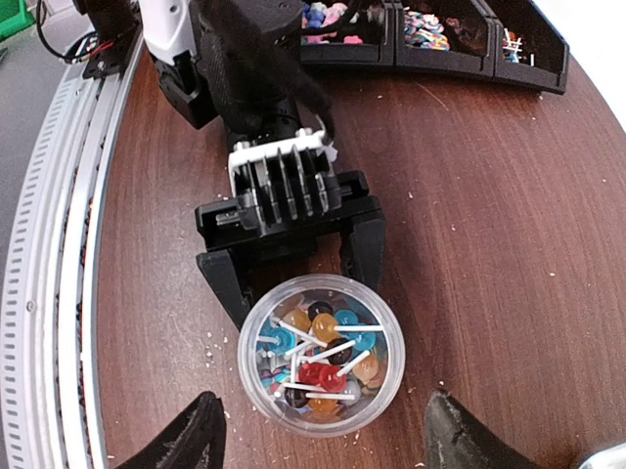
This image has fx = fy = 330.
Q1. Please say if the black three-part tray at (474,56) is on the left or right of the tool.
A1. Right!

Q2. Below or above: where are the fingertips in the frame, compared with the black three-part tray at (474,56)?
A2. The fingertips appear below the black three-part tray at (474,56) in the frame.

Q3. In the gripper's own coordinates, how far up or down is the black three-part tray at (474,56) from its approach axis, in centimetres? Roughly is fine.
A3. It's 14cm up in the gripper's frame.

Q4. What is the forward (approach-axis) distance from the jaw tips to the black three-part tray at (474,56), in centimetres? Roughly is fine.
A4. 30cm along the approach axis.

